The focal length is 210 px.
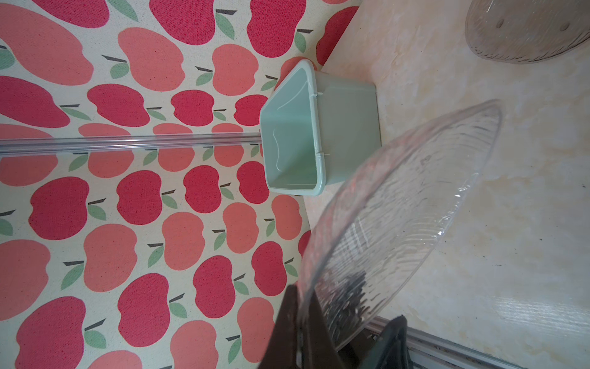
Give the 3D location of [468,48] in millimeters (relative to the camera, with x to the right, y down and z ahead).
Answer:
(269, -198, 309)

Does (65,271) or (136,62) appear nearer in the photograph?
(136,62)

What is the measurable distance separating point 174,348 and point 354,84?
868mm

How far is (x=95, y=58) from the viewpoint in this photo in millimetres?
498

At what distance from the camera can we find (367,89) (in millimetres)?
462

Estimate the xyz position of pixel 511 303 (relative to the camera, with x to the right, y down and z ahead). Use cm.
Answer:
(32.1, 16.5, 30.8)

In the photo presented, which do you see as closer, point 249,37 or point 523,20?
point 523,20

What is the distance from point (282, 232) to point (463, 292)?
633mm

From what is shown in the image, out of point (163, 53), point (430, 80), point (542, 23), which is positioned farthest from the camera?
point (163, 53)

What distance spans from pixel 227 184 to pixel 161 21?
20.98 inches

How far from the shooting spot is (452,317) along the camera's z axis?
390 mm

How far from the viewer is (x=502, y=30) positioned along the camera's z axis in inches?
10.68

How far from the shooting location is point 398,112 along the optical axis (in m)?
0.434

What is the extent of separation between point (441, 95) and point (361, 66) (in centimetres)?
22.3

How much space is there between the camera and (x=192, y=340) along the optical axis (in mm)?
687

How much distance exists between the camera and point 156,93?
0.630 metres

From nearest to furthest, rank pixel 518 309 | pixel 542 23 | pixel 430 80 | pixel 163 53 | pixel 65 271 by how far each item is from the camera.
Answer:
pixel 542 23 < pixel 518 309 < pixel 430 80 < pixel 163 53 < pixel 65 271

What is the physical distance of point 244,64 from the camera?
60.3 centimetres

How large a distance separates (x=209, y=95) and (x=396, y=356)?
29.64 inches

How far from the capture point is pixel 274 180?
27.77 inches

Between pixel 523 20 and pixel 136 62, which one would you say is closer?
pixel 523 20

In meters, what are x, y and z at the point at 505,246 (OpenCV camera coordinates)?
(0.311, 0.086, 0.304)

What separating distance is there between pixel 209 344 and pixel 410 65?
0.919 metres
